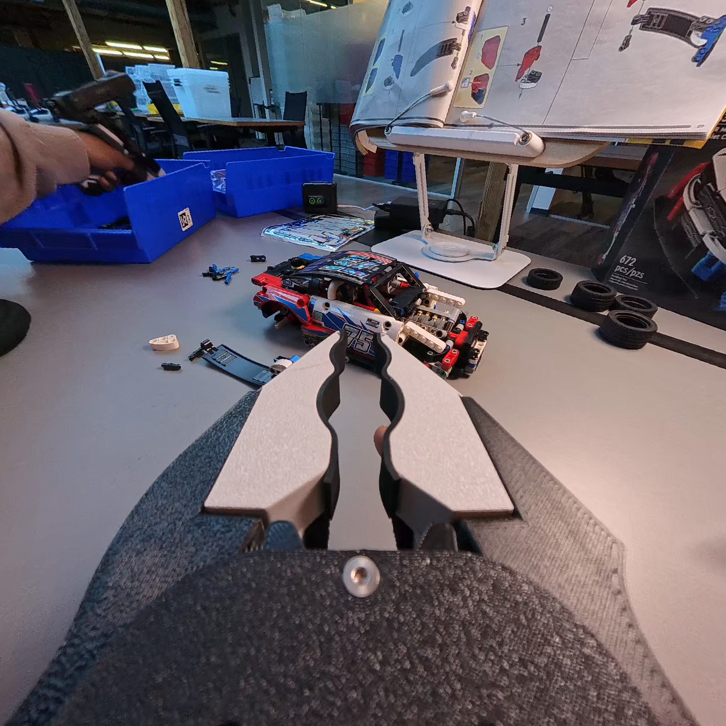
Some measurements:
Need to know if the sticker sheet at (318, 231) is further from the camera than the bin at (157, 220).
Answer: Yes.
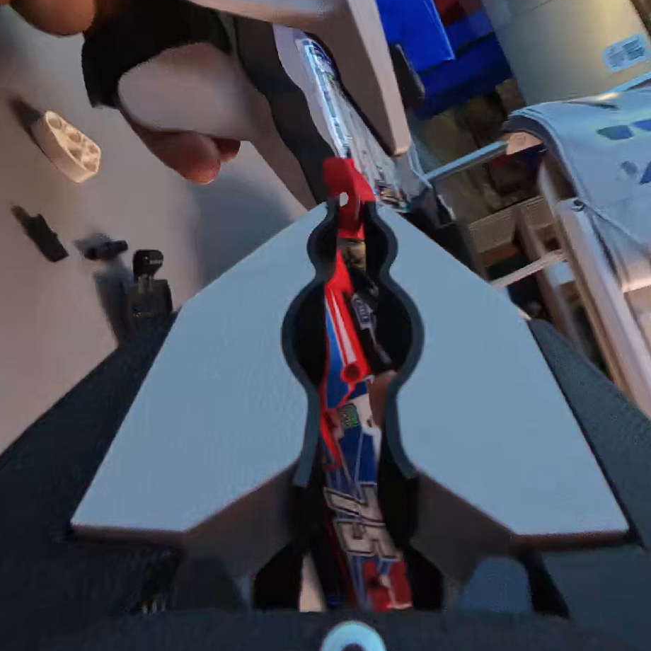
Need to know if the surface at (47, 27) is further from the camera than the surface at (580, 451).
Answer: Yes.
